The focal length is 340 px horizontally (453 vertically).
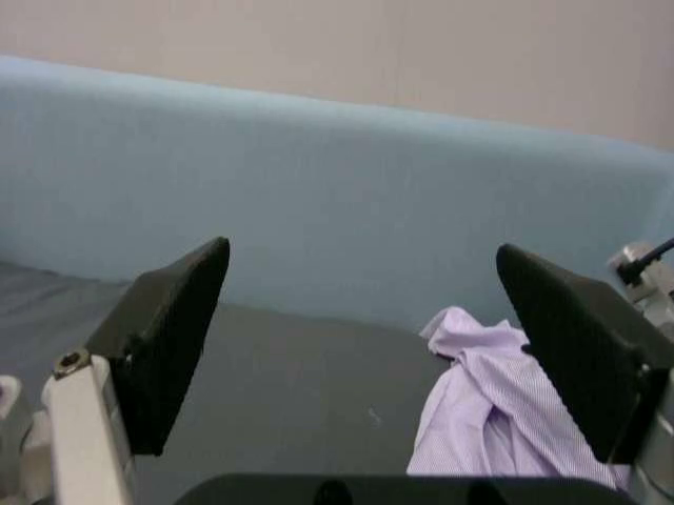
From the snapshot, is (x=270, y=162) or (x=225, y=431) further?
(x=270, y=162)

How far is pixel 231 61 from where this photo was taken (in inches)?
28.53

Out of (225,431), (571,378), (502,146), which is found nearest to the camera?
(571,378)

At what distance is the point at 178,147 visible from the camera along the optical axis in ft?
2.361

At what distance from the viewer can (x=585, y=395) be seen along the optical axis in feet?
0.294

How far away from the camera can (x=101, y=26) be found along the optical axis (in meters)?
0.737

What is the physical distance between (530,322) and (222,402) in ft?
1.630

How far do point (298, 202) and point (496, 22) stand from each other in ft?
1.542

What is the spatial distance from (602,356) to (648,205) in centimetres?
83.9

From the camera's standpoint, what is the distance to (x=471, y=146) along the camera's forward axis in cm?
68.2

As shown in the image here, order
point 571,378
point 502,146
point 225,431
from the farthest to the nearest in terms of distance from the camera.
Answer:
1. point 502,146
2. point 225,431
3. point 571,378

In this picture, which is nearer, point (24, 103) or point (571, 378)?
point (571, 378)

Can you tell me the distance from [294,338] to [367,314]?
201mm

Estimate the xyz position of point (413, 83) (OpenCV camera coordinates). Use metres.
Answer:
(0.162, -0.263, 0.697)

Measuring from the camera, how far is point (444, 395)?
1.643 feet

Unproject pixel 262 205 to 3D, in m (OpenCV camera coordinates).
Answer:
(-0.155, -0.080, 0.747)

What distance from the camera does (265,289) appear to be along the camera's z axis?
0.813 m

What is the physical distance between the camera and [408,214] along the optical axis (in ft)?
2.397

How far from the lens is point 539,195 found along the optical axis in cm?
70.6

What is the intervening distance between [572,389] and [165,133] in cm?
77.7

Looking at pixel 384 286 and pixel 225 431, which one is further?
pixel 384 286

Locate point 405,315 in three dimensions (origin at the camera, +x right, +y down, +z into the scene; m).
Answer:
(0.167, 0.105, 0.793)

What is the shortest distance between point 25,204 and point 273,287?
1.976 ft
